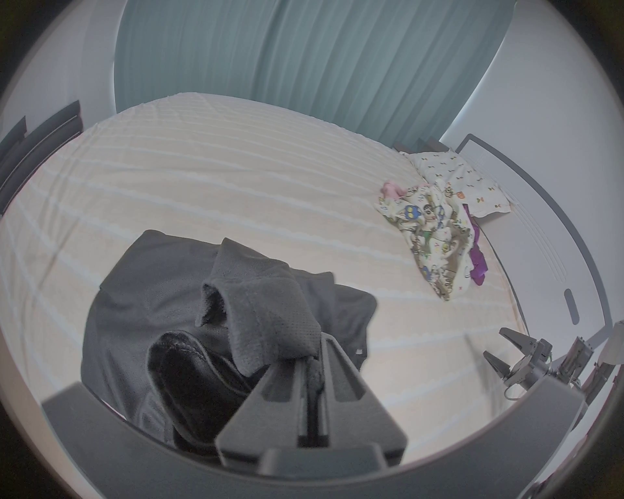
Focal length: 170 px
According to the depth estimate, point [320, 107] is 1.08m from the camera.
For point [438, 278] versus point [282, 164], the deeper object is point [282, 164].
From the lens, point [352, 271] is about 0.26m away.
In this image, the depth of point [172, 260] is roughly 0.16m.
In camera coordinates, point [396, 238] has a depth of 0.35m.
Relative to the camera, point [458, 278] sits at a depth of 0.26m.
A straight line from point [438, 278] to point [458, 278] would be 0.05m long.
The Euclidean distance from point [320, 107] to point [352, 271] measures 1.42m.
